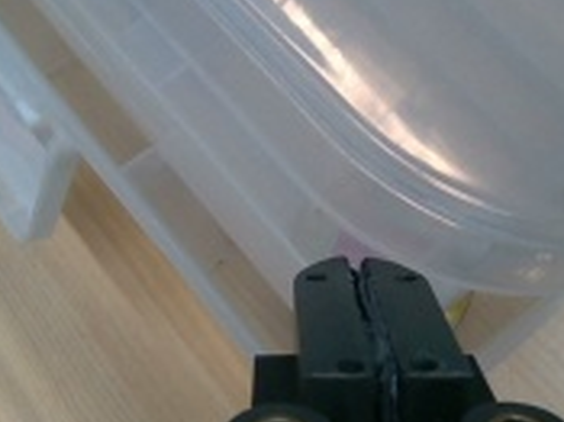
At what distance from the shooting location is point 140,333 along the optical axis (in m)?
0.274

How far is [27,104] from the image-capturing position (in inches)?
7.83

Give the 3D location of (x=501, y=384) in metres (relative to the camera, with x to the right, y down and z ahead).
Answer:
(0.082, 0.065, 0.257)

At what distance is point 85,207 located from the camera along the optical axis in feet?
0.977

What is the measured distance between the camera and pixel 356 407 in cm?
7.8

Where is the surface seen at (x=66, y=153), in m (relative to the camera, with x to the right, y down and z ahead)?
(-0.063, -0.017, 0.209)

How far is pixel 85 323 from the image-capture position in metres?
0.277

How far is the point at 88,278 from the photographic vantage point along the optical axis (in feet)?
0.934

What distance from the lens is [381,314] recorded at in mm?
94

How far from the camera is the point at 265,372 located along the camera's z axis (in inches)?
3.58

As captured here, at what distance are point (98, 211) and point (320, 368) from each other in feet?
0.763

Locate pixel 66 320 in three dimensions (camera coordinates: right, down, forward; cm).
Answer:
(-8.6, 4.4, 27.8)

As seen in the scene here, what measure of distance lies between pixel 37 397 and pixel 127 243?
70mm

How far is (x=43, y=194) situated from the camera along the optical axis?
0.725 feet
